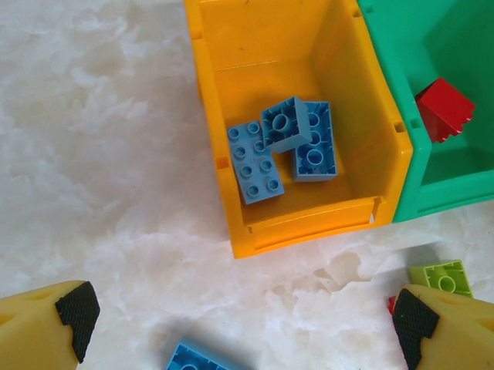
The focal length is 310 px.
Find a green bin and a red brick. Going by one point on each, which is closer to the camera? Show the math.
Green bin: at (432, 193), depth ~ 21.7 cm
Red brick: at (444, 108), depth ~ 24.5 cm
Comparison: 21.7 < 24.5
Closer: green bin
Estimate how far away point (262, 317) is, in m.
0.231
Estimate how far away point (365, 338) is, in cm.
23.2
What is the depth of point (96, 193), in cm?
24.6
